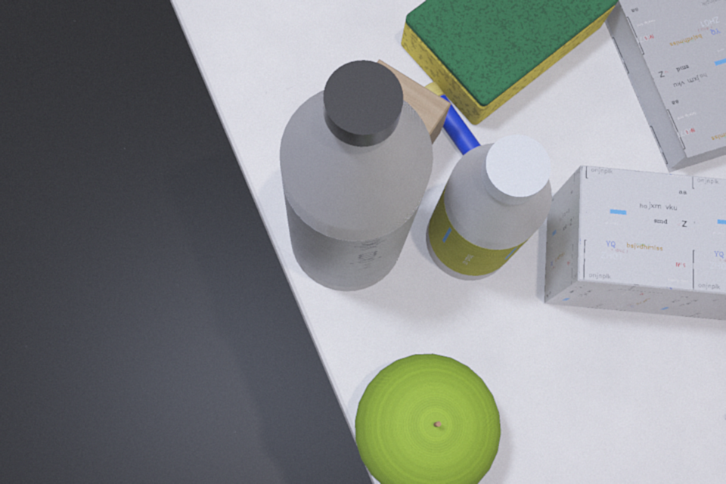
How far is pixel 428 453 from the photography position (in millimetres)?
434

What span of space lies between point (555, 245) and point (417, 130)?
0.170 meters

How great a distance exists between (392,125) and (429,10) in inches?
8.91

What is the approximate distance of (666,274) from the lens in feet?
1.506

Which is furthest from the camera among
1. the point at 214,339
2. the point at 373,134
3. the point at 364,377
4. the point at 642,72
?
the point at 214,339

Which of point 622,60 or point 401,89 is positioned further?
point 622,60

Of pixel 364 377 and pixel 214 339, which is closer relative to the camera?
pixel 364 377

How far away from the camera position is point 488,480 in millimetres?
500

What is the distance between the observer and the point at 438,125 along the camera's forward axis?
1.672 feet

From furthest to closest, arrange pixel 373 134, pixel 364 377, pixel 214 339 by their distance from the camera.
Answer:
pixel 214 339 > pixel 364 377 > pixel 373 134

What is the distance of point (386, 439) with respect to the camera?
0.439 meters

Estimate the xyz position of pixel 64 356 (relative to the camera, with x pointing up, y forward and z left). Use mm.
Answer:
(-177, 1344, 460)

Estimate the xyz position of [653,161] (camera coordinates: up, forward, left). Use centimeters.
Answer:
(5.1, 55.2, -18.4)

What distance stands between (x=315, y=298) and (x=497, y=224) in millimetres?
141

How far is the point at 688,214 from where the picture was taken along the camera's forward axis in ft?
1.534

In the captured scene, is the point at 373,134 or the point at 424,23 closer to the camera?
the point at 373,134

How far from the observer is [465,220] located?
432 mm

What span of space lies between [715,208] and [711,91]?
101 mm

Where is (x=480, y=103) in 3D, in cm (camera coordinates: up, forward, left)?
(8.2, 51.8, -7.0)

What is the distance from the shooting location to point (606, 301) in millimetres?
503

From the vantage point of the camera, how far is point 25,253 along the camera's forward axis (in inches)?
54.28

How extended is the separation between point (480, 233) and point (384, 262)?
0.206ft

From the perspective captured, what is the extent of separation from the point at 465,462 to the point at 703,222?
0.593 feet
